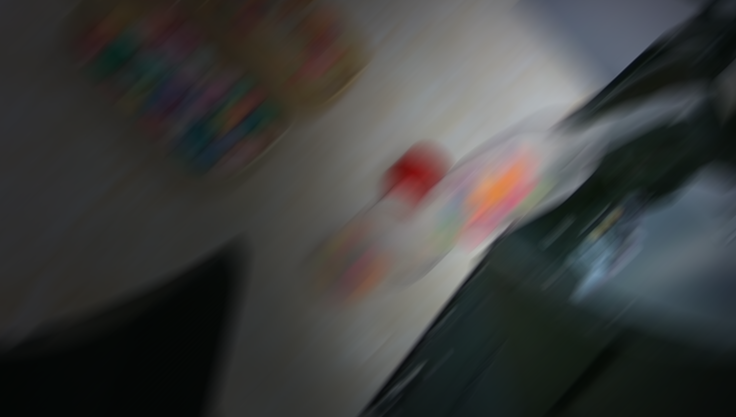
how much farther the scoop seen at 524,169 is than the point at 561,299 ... 17 cm
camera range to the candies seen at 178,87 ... 34 cm
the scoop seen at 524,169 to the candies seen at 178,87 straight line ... 28 cm
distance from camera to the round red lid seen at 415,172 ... 46 cm
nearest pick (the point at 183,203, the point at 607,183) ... the point at 183,203
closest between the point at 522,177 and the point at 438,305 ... the point at 522,177
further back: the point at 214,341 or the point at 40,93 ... the point at 40,93
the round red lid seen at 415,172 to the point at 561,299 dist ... 37 cm
